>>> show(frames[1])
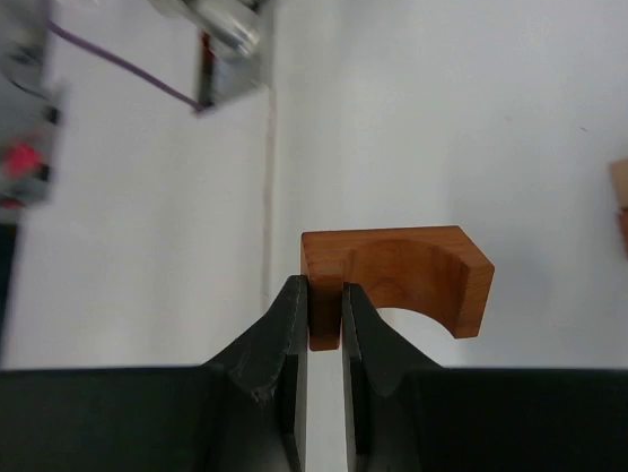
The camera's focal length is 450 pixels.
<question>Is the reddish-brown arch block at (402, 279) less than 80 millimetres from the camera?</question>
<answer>no</answer>
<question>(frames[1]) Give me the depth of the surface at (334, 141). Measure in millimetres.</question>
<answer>409 millimetres</answer>
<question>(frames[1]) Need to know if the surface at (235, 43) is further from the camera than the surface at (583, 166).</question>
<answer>yes</answer>
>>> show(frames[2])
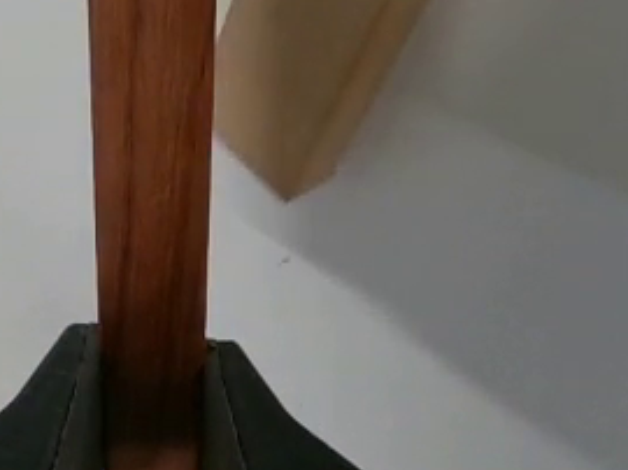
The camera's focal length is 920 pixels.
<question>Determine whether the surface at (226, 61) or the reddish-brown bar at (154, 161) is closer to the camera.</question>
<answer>the reddish-brown bar at (154, 161)</answer>
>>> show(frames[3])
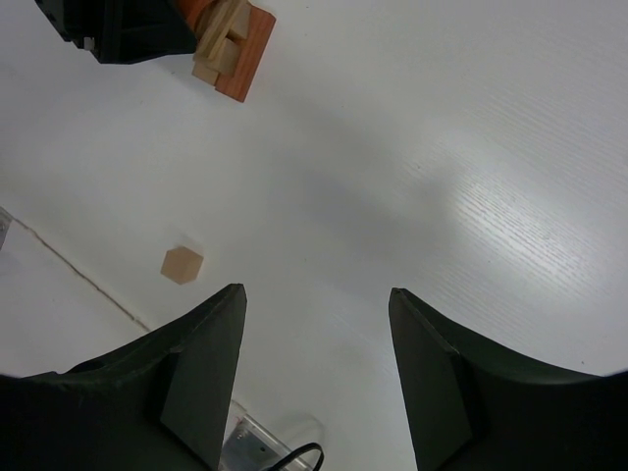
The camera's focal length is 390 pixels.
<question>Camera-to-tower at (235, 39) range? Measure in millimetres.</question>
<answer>379 millimetres</answer>
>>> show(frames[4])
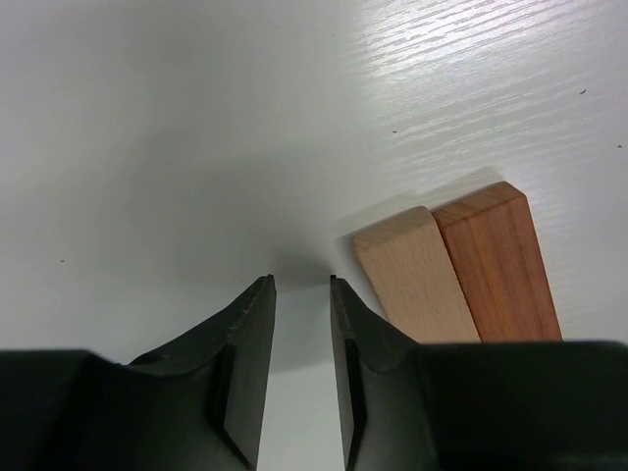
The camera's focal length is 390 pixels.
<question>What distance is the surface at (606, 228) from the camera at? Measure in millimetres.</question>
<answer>145 millimetres</answer>
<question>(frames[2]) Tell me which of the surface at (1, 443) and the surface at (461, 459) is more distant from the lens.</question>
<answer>the surface at (461, 459)</answer>
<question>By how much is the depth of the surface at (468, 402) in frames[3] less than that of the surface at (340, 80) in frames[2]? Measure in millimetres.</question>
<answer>96 millimetres</answer>
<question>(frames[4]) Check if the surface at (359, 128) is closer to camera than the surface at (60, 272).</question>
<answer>yes</answer>
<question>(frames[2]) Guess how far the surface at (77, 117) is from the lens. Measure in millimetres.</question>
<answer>244 millimetres</answer>
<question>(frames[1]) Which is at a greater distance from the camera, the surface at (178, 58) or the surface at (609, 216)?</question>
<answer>the surface at (178, 58)</answer>
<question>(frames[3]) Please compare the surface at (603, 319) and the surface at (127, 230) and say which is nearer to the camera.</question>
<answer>the surface at (603, 319)</answer>
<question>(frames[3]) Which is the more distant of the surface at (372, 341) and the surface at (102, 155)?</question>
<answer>the surface at (102, 155)</answer>
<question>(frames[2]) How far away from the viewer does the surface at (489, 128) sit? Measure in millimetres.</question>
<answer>165 millimetres</answer>
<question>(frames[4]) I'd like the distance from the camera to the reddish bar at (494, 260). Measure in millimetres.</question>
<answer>136 millimetres</answer>
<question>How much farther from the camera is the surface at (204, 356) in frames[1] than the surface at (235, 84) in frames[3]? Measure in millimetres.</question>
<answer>66 millimetres</answer>
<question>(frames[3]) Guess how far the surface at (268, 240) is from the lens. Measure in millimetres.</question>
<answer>421 millimetres</answer>
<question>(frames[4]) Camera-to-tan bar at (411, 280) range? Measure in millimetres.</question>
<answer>140 millimetres</answer>
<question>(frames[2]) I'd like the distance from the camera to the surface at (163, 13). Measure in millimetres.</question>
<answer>100 millimetres</answer>
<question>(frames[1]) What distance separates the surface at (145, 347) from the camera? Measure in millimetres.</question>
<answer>519 millimetres</answer>
